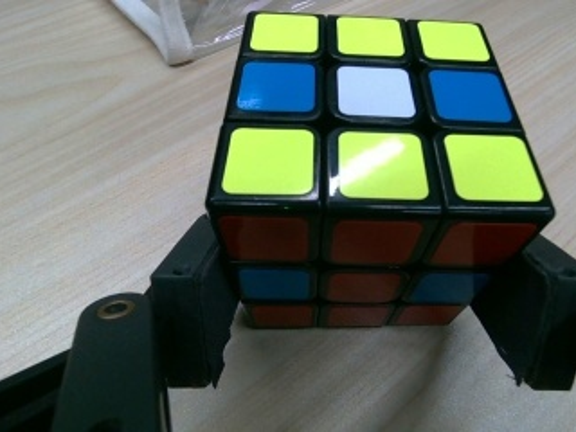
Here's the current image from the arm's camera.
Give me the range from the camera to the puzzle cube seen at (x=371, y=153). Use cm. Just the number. 6.5
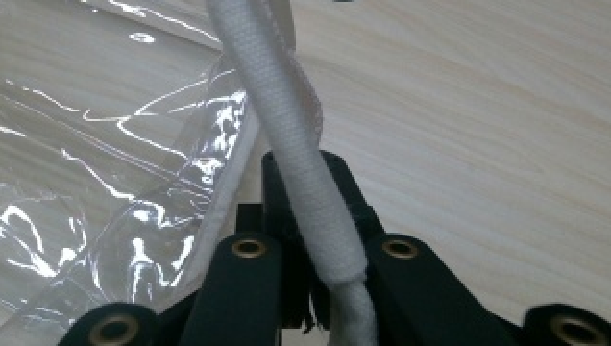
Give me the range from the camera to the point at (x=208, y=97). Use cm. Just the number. 25.6
